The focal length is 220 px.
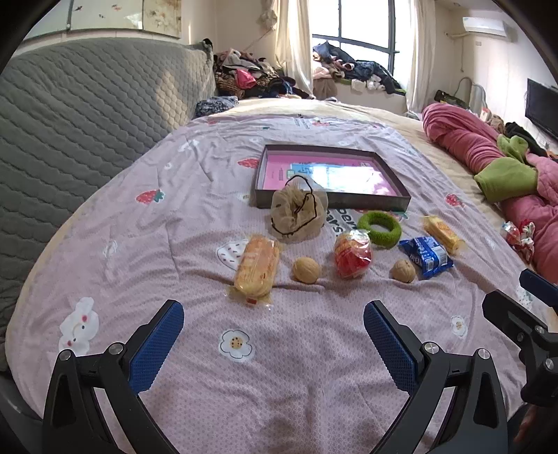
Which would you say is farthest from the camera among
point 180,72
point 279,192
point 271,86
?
point 271,86

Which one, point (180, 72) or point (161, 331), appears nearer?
point (161, 331)

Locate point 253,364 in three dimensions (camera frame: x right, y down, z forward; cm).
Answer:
(-2.2, 11.9, 18.0)

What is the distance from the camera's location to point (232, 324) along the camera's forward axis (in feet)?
0.677

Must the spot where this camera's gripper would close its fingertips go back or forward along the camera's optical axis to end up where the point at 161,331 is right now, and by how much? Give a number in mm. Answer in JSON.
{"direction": "back", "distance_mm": 48}

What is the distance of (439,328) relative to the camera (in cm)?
18.5

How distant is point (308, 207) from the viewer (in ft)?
1.050

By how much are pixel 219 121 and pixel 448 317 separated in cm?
100.3

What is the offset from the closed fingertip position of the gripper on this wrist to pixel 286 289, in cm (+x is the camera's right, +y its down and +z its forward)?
(1.3, 2.5, 12.1)

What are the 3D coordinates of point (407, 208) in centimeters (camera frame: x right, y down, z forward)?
(27.0, -6.3, 38.0)

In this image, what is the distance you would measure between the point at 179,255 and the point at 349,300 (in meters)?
0.233

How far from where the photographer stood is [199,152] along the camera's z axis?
1.865ft

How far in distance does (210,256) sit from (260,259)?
3.13 inches

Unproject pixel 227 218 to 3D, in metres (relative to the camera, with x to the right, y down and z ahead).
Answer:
(-0.079, -0.035, 0.348)

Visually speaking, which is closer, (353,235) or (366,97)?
(353,235)

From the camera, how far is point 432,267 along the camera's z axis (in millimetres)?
241

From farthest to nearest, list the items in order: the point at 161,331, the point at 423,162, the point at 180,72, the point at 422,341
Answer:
the point at 180,72
the point at 423,162
the point at 422,341
the point at 161,331

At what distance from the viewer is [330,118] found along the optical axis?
2.847 feet

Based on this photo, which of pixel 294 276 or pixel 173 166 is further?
pixel 173 166

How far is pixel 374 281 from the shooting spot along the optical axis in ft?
0.789

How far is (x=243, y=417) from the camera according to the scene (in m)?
0.141

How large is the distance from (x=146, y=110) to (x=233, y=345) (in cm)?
93.8

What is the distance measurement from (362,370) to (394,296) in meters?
0.102

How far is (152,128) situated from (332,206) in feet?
2.706

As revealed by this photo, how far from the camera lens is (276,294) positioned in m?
0.244

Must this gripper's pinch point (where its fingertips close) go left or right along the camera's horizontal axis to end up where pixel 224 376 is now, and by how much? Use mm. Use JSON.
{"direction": "left", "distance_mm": 47}

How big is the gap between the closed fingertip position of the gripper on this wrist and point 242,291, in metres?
0.105
